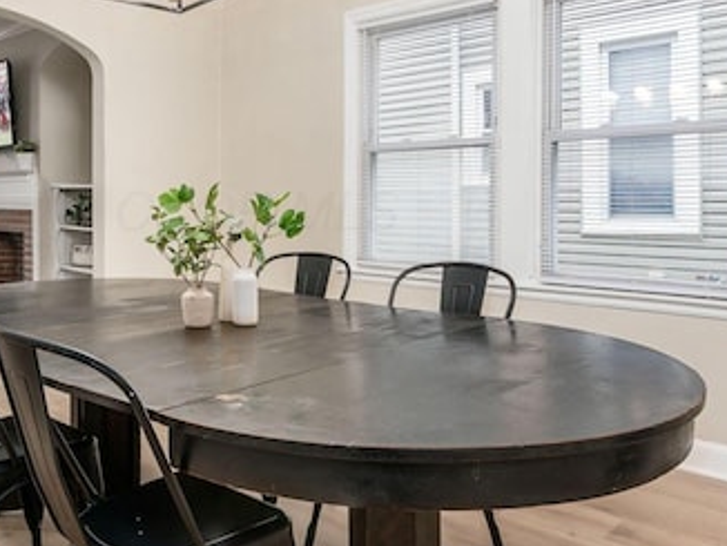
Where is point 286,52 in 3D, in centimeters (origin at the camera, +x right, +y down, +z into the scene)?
(-47, -135, 435)

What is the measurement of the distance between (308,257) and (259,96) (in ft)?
6.07

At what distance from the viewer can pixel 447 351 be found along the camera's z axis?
70.1 inches

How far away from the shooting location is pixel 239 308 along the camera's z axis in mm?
2061

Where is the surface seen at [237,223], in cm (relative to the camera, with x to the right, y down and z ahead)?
(-37, -14, 207)

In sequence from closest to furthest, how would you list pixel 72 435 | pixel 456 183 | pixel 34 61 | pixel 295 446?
pixel 295 446, pixel 72 435, pixel 456 183, pixel 34 61

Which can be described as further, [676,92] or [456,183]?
[456,183]

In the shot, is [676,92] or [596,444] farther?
[676,92]

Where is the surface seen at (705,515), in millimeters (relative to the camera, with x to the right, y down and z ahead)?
(1137, 812, 2781)

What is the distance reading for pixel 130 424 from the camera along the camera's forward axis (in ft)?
7.15

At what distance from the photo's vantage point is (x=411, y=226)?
4040 millimetres

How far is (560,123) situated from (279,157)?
1708mm

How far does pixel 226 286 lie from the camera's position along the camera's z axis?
2214mm

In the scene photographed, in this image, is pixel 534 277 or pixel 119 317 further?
pixel 534 277

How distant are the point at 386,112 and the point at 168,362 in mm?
2768

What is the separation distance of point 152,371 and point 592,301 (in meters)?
2.36

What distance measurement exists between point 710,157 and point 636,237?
1.41ft

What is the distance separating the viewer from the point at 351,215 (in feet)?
13.6

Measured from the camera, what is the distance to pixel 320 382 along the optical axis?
1.47 m

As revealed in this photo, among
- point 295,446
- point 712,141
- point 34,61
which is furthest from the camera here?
point 34,61

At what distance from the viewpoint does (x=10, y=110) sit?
573 cm

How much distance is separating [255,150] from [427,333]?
9.34 ft

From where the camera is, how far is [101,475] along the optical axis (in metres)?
2.14
